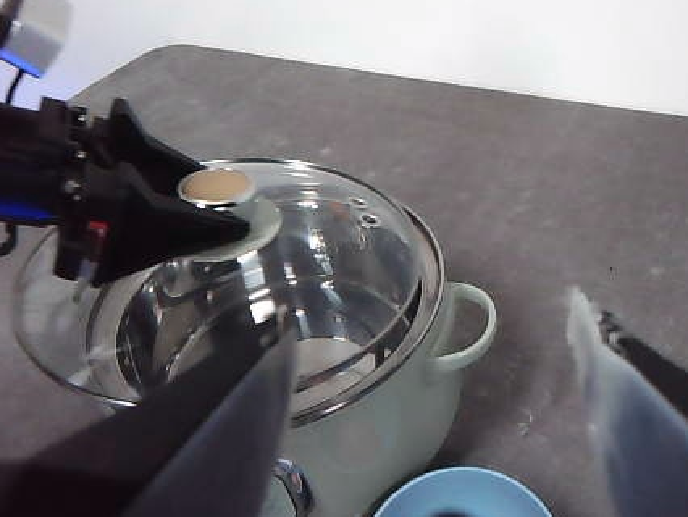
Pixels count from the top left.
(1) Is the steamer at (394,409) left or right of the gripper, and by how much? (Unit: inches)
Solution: About 1.0 inches to the left, I think.
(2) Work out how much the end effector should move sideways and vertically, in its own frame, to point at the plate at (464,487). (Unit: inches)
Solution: Go 0.6 inches to the right and 10.5 inches down.
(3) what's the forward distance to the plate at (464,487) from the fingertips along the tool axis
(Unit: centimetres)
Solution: Around 24.2 centimetres forward.
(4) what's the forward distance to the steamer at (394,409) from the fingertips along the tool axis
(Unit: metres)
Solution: About 0.241 metres, forward only.
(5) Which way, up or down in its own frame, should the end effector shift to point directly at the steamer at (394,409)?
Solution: Move down.
